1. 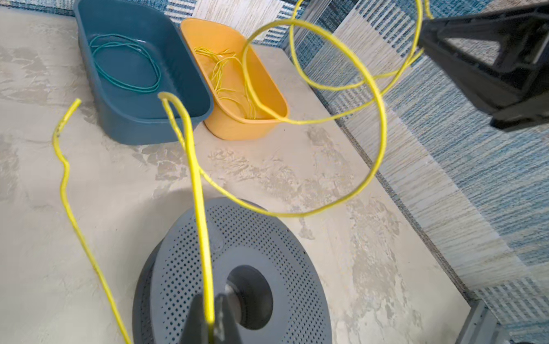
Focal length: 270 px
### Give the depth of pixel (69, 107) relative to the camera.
316 mm or so.

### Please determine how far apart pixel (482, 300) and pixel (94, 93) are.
It comes to 823 mm.

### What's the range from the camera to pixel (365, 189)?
About 658 mm from the camera.

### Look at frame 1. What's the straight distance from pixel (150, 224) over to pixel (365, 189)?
The distance is about 485 mm.

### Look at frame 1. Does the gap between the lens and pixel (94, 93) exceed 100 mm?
Yes.

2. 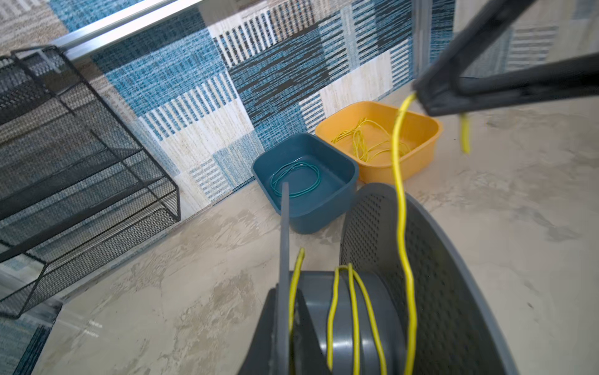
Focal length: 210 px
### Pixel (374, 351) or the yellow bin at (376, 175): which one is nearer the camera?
The nearer one is pixel (374, 351).

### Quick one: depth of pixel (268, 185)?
It's 513 mm away.

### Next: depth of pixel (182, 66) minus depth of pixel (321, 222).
The gap is 91 mm.

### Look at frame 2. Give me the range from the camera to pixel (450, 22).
Close to 563 mm.

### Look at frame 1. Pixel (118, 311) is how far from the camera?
Approximately 251 mm.

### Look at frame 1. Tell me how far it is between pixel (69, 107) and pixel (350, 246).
Around 493 mm, point to point.

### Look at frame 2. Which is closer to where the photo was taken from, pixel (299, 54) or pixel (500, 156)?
Looks like pixel (500, 156).

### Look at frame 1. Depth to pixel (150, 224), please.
It's 313 mm away.

